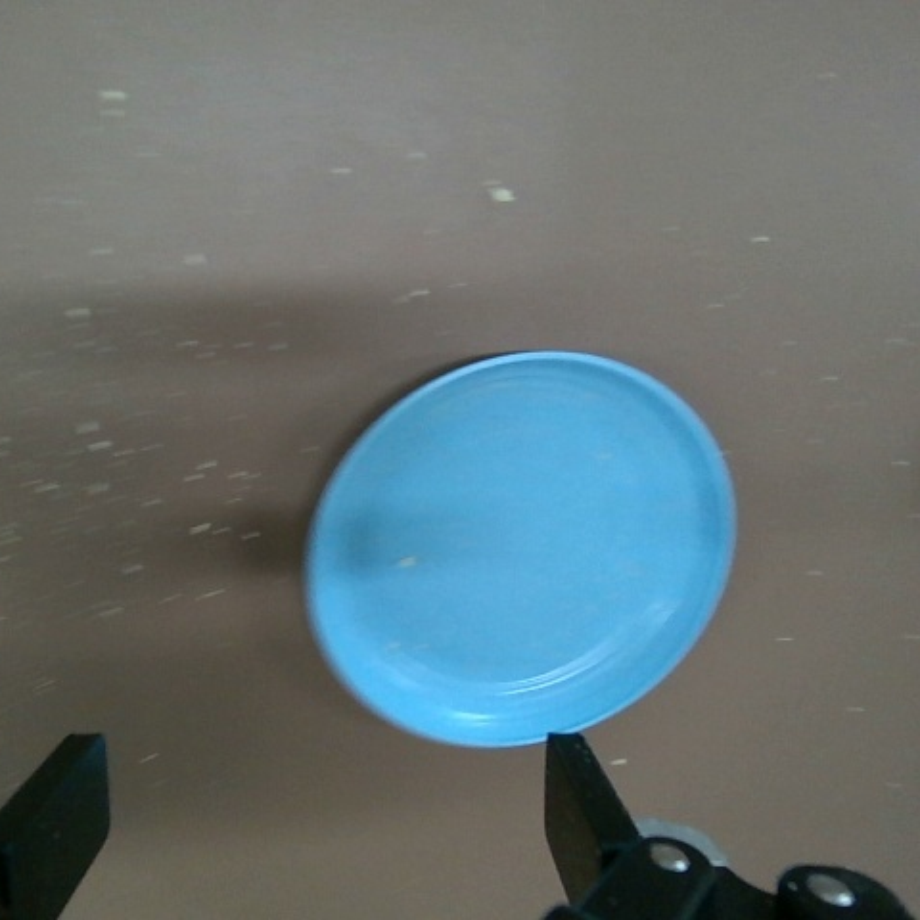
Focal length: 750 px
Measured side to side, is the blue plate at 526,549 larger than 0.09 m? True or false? true
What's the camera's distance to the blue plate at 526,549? 0.358 m
